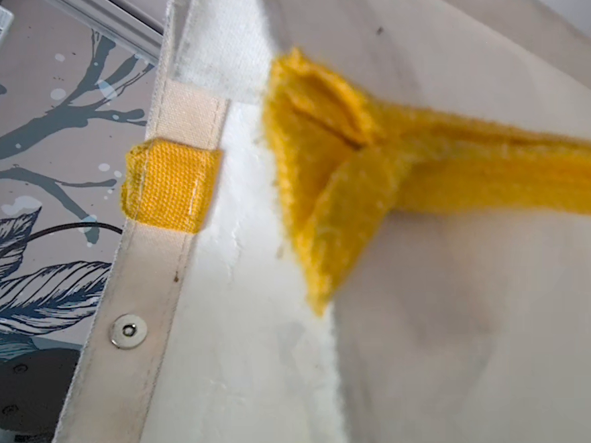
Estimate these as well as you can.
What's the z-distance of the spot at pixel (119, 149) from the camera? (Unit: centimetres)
84.8

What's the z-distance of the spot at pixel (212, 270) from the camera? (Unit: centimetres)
23.4

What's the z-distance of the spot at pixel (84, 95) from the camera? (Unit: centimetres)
82.8

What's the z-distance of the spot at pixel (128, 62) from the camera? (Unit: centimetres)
85.6

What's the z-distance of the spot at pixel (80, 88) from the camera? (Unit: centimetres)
82.8

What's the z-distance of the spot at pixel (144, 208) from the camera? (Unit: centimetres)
23.2

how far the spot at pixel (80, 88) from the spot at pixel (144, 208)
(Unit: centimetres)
67.6

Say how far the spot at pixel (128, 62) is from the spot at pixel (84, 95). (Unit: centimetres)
8.8

